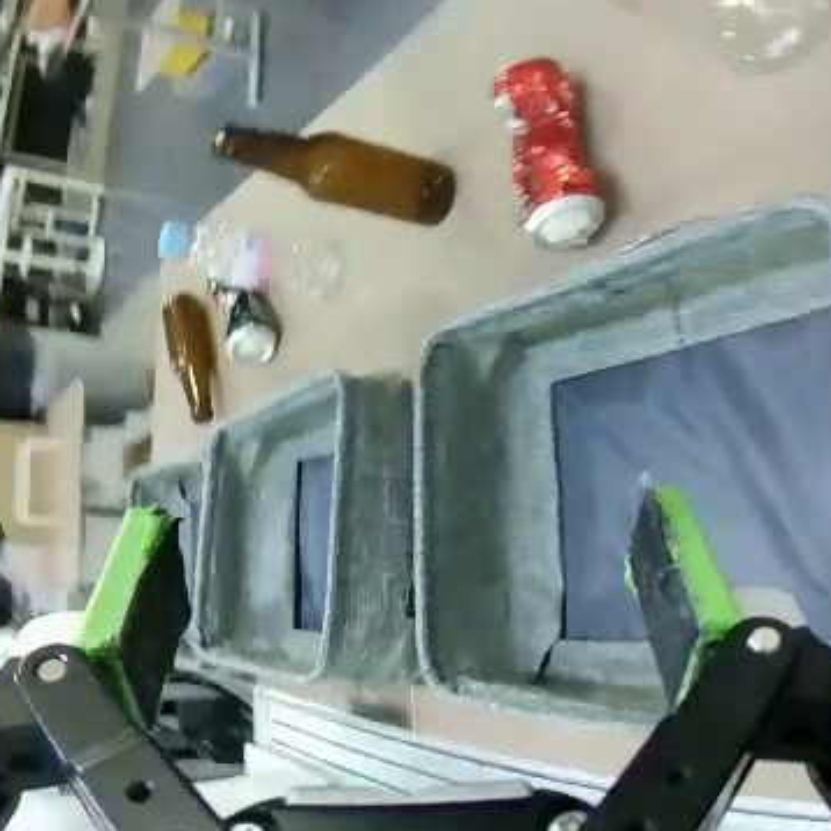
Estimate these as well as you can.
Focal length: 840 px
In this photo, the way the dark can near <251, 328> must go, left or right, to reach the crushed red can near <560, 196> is right.
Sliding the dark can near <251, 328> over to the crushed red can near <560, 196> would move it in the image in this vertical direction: up.
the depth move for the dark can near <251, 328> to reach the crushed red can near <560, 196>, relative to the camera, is closer
